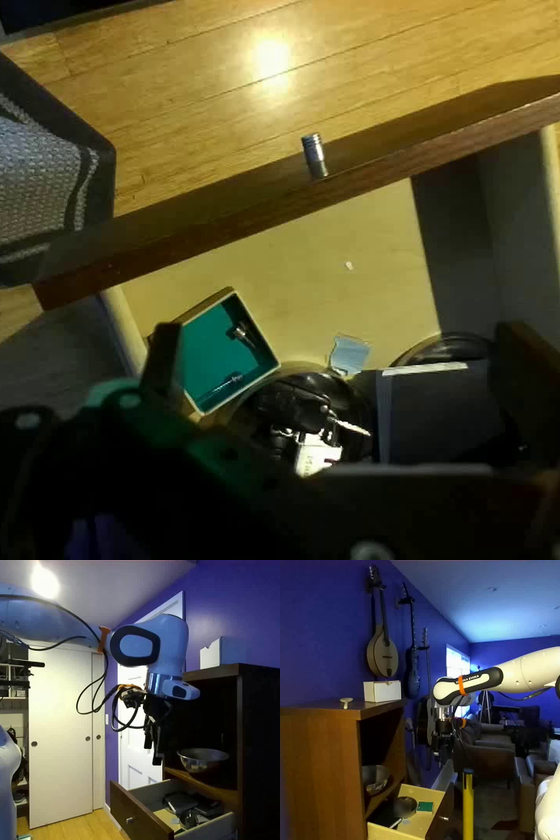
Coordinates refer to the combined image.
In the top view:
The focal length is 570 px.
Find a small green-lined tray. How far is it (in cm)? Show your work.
Position in the image: (210, 354)
Edge pixels: (187, 309), (240, 394)
Size in pixels = √((240 − 187)² + (394 − 309)²) = 100 px
True size ≈ 7.5 cm
Depth = focal length × true size ÷ size in pixels = 570 × 7.5 ÷ 100 = 42.8 cm
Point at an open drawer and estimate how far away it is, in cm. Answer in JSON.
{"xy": [288, 265], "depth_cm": 42.3}
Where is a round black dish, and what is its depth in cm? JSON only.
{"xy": [342, 389], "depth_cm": 45.0}
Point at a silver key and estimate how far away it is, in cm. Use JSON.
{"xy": [350, 426], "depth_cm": 44.8}
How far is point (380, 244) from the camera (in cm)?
43.6
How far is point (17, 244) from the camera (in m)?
1.26
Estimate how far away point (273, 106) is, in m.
1.44
